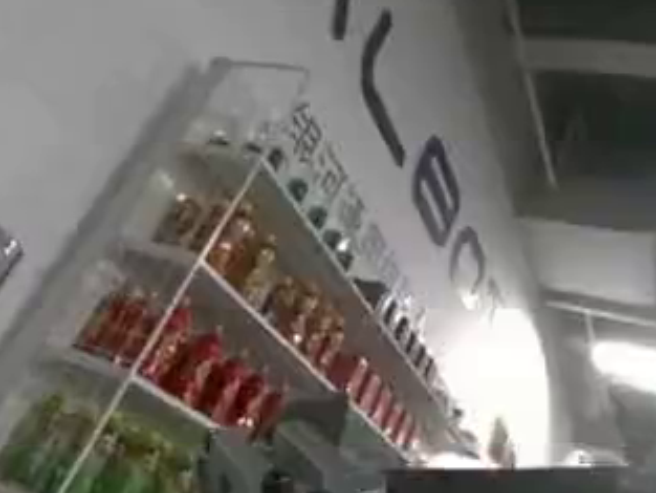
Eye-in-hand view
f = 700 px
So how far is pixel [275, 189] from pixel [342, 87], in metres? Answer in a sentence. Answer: Pixel [342, 87] lies at a distance from pixel [275, 189] of about 1.066 metres.
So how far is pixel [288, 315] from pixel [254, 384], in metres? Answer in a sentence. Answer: Pixel [254, 384] lies at a distance from pixel [288, 315] of about 0.288 metres.
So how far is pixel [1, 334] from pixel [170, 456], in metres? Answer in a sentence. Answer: Pixel [170, 456] lies at a distance from pixel [1, 334] of about 0.556 metres.
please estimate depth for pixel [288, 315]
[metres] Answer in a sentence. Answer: The distance from the camera to pixel [288, 315] is 2.511 metres.
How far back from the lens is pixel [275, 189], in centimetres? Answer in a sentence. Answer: Relative to the camera, pixel [275, 189] sits at a depth of 211.6 centimetres.
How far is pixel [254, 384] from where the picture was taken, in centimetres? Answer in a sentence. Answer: The camera sees pixel [254, 384] at a depth of 233.4 centimetres.
